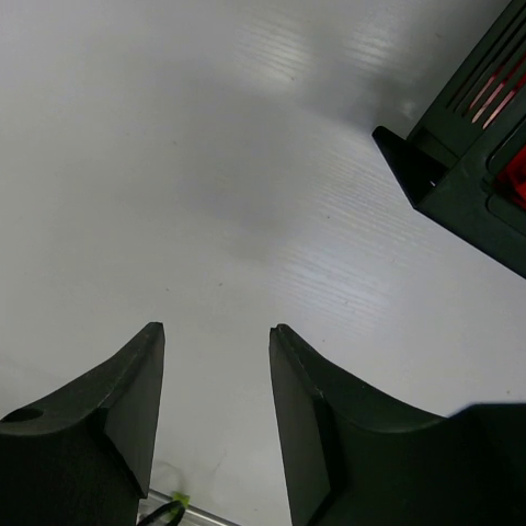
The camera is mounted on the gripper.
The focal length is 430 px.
- Should the end effector go left or right so it's aligned with the black container located at (479, 186)?
- Right, I think.
